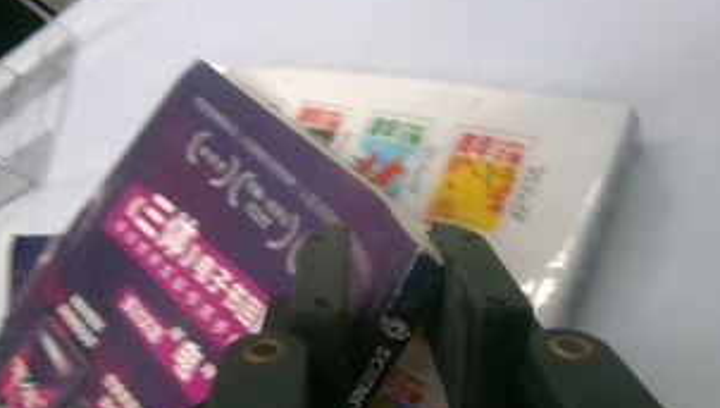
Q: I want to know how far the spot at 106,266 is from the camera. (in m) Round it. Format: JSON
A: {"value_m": 0.20}
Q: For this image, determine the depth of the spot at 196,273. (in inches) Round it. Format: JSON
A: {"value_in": 7}
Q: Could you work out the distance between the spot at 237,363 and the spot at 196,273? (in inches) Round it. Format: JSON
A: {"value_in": 5}
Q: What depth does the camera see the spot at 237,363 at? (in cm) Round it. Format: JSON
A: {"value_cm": 7}
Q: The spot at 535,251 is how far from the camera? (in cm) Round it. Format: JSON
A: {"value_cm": 14}
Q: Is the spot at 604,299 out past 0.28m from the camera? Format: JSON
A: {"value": false}
